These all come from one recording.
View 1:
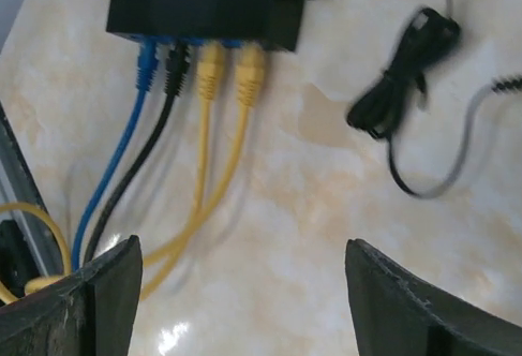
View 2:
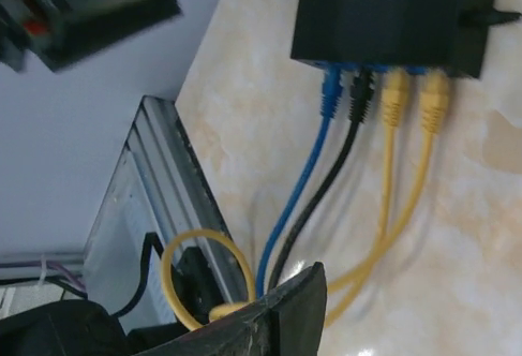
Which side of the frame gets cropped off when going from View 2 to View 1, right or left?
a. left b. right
a
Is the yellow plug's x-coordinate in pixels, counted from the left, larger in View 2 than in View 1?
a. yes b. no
a
